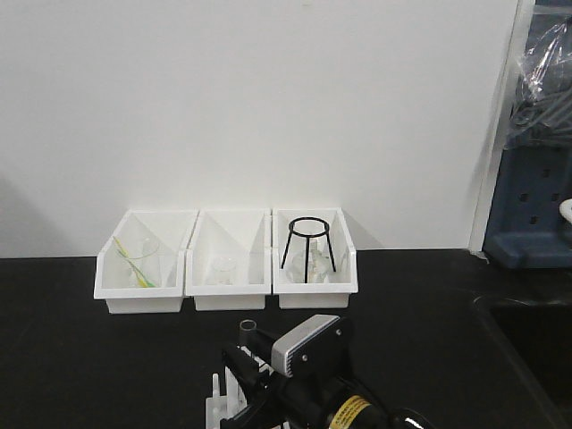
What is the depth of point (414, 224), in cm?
100.8
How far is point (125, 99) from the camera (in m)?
0.88
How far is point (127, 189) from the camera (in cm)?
95.2
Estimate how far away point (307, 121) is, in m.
0.90
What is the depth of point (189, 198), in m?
0.96
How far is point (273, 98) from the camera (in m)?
0.88
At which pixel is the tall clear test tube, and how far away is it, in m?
(248, 332), 0.472 m
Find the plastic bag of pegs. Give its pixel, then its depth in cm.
(542, 104), 82.1 cm
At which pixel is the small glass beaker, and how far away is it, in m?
(224, 268), 0.942 m
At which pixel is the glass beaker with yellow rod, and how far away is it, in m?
(143, 255), 0.985 m
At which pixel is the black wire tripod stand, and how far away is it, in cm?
(325, 232), 98.8 cm
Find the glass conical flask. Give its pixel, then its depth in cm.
(318, 269), 91.0 cm
